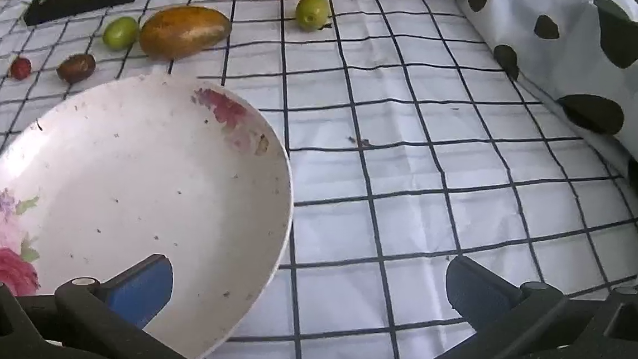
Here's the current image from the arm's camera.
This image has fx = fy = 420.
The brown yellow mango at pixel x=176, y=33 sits 30.8 cm from the camera.
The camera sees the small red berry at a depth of 31.9 cm.
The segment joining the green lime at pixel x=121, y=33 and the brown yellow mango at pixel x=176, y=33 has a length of 6.9 cm.
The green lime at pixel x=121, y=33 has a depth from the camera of 33.4 cm.
